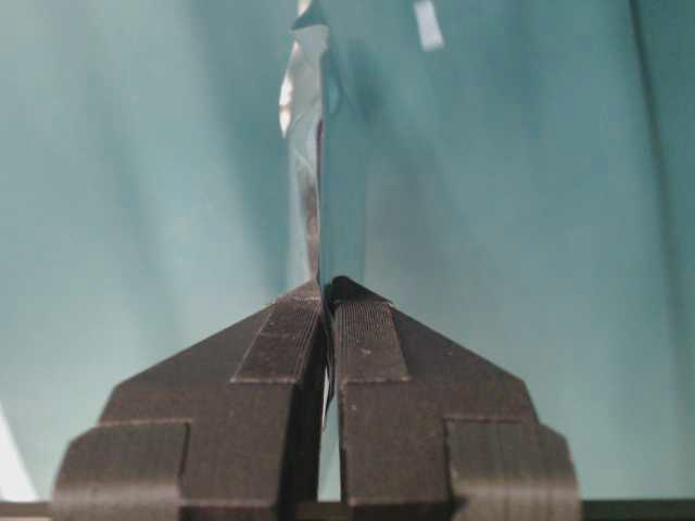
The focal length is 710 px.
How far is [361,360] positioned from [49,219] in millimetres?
266

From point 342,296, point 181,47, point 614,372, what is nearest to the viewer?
point 342,296

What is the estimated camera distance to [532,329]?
34.9 centimetres

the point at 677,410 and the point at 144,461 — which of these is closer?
the point at 144,461

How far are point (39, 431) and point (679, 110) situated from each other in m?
0.344

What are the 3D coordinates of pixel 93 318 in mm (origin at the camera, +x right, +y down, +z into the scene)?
(-120, 23, 339)

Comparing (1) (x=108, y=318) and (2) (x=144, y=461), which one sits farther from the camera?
(1) (x=108, y=318)

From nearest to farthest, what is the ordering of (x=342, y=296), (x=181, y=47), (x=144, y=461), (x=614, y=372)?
(x=144, y=461) → (x=342, y=296) → (x=181, y=47) → (x=614, y=372)

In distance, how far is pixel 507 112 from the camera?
0.319 m

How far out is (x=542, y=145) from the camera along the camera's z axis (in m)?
0.324

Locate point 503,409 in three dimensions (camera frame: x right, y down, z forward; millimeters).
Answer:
(19, 16, 82)

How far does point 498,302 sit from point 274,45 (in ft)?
0.524

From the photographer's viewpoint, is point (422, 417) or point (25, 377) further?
point (25, 377)

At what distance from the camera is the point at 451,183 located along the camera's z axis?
12.88 inches

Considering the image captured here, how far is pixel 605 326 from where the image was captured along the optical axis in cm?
35.0

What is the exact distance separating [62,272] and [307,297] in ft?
0.770

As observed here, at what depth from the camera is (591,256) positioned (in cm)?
34.0

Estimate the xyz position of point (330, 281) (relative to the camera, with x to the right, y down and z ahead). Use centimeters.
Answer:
(-0.3, 0.2, 14.4)

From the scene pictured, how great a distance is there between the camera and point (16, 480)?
14.14 inches

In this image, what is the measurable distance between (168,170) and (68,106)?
0.051 metres

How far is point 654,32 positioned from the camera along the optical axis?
311mm

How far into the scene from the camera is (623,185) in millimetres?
330
